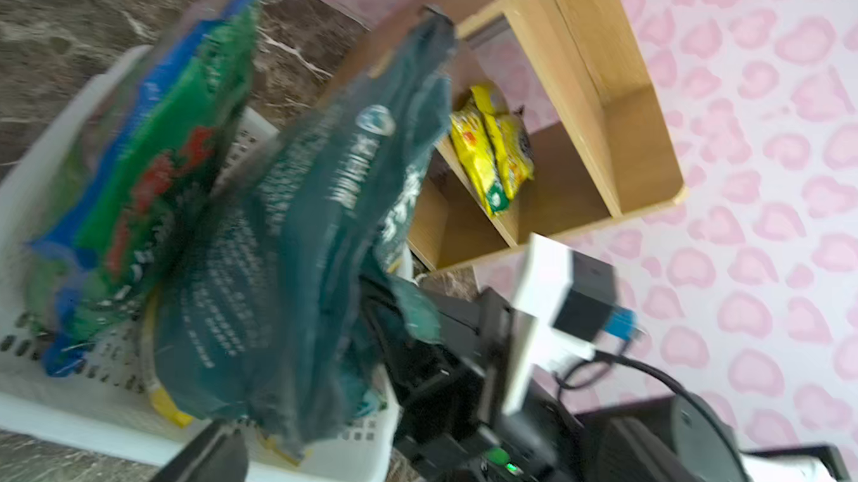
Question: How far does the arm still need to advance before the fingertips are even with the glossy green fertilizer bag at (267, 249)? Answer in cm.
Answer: 11.7 centimetres

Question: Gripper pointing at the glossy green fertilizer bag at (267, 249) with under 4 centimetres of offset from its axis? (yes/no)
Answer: no

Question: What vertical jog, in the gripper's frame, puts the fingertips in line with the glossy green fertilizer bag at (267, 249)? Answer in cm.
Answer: down: 2.9 centimetres

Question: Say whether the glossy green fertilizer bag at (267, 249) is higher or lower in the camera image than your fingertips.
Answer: higher

